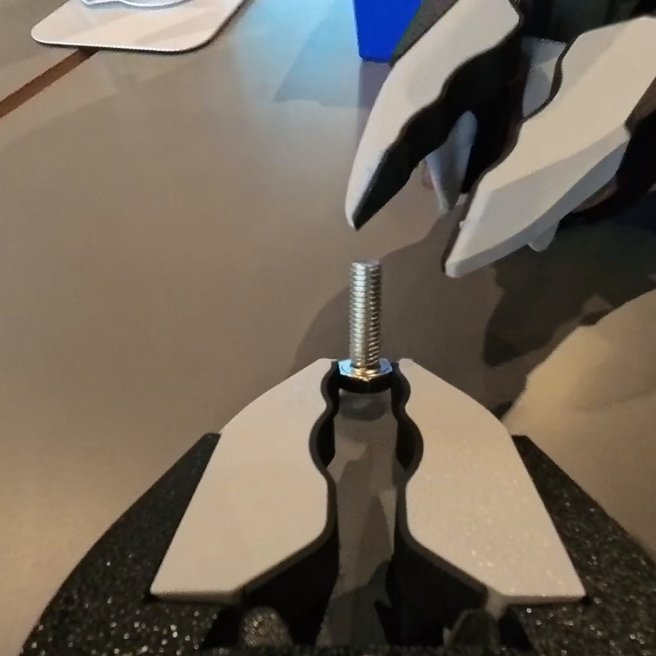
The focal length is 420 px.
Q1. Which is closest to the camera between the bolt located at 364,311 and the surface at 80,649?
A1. the surface at 80,649

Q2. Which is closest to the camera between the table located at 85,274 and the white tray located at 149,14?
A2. the table

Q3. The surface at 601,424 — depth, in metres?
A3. 0.159 metres

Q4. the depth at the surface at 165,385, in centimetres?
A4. 19.5 centimetres

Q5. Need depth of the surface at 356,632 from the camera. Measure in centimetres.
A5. 12.3 centimetres

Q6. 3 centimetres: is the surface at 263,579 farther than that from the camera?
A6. yes

